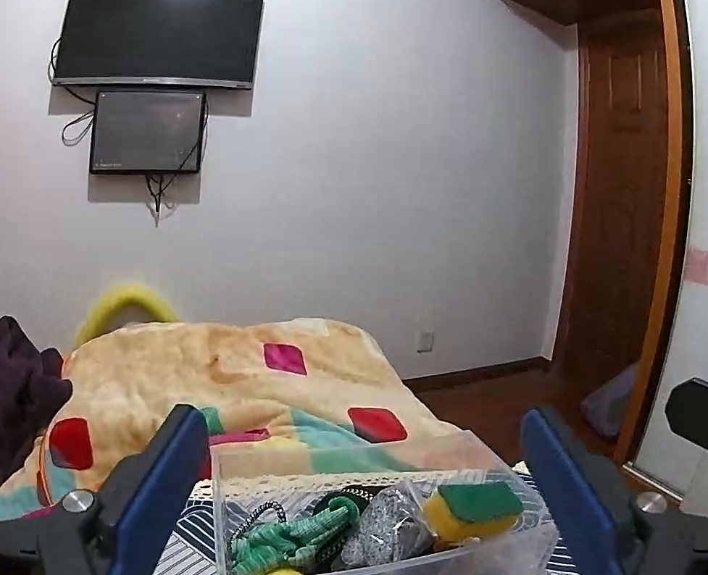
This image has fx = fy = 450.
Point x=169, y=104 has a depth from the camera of 51.4 in.
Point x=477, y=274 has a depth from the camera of 81.7 in.
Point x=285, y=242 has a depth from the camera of 65.3 in.
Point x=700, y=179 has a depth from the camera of 39.9 in.
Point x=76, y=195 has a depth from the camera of 51.0 in.
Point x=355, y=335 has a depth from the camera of 40.7 in.
